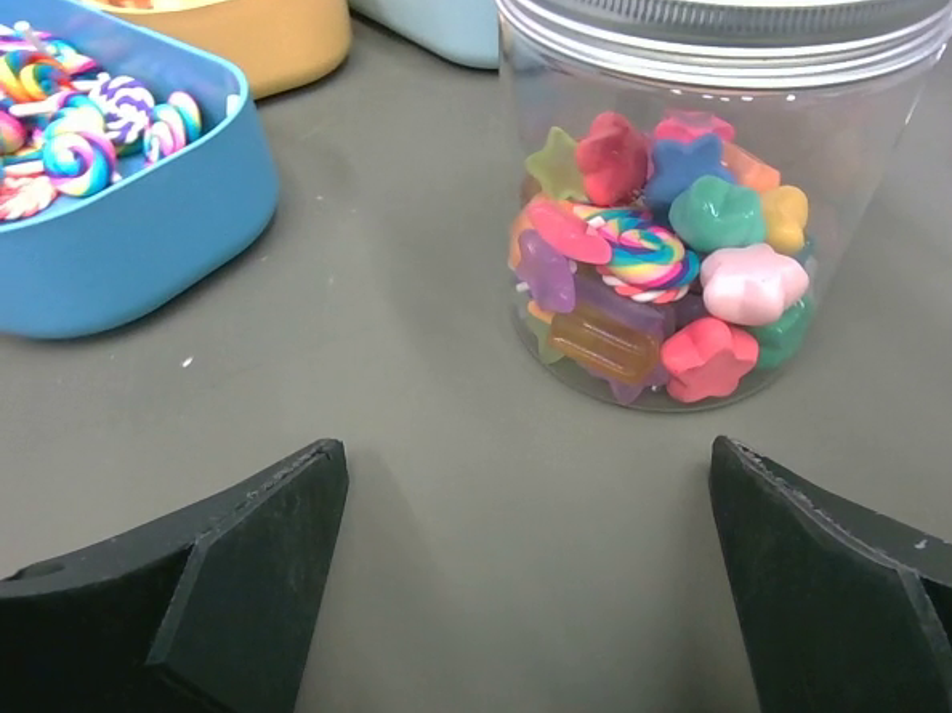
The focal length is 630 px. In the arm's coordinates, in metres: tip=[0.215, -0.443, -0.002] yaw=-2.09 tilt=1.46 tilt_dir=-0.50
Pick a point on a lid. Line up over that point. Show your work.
Lid: at (760, 37)
Going straight down, the gripper lands at: (528, 460)
Gap right in the image ≈ 0.051 m
Gap up in the image ≈ 0.033 m
Image right, in the arm's axes = (cos(yaw), sin(yaw)) = (cos(-2.09), sin(-2.09)) = (-0.496, -0.868)
Image up, in the arm's axes = (-sin(yaw), cos(yaw)) = (0.868, -0.496)
Move = gap right × image right + gap up × image up = 0.051 × (-0.496, -0.868) + 0.033 × (0.868, -0.496) = (0.003, -0.061) m
New position = tip + move = (0.215, -0.443) + (0.003, -0.061) = (0.218, -0.504) m
Length of the move = √(0.003² + (-0.061)²) = 0.061 m
Lined up before moving (within 0.02 m)? 0.061 ≥ 0.02, so no
